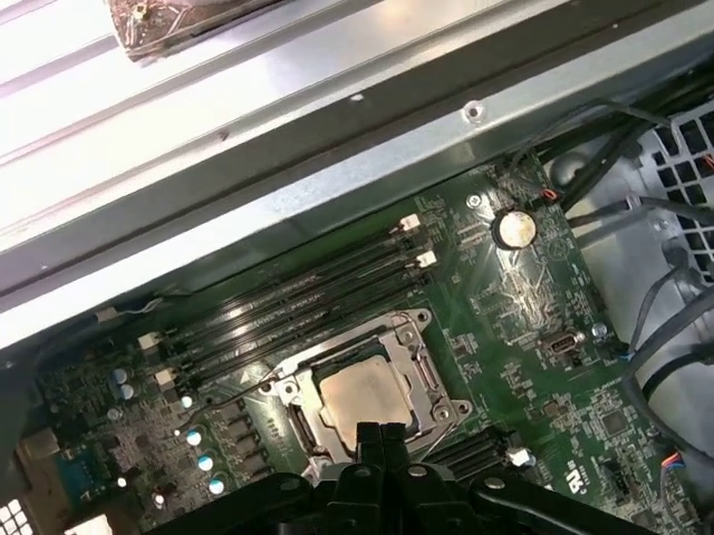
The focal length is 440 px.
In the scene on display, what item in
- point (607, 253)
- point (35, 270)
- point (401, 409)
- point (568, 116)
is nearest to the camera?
point (35, 270)

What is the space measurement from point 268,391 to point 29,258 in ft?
0.55

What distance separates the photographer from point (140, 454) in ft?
0.79

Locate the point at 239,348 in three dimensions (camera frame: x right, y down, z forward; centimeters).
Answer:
(-6.3, 4.1, 24.1)

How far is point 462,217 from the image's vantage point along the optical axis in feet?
0.80

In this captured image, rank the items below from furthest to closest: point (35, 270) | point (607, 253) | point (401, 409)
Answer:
point (607, 253) > point (401, 409) > point (35, 270)

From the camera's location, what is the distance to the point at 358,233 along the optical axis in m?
0.24

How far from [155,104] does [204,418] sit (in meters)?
0.19

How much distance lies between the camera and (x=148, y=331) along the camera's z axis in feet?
0.79

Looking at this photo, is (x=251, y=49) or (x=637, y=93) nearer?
(x=637, y=93)

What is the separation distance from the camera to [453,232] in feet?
0.80

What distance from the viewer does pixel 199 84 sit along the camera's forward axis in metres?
0.27

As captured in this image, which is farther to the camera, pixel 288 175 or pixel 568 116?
pixel 568 116

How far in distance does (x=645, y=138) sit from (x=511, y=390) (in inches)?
6.41

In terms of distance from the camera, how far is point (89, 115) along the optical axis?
0.871 feet

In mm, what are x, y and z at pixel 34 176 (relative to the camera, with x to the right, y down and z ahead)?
(-194, -58, 265)

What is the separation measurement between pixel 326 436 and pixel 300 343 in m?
0.05

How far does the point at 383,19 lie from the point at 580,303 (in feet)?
0.67

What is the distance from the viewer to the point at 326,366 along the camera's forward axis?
239mm

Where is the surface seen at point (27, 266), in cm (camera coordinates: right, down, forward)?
(-6.9, -0.1, 9.2)

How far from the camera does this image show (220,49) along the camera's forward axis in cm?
26.7

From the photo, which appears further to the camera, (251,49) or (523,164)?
(251,49)

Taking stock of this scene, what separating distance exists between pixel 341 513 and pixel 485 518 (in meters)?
0.04
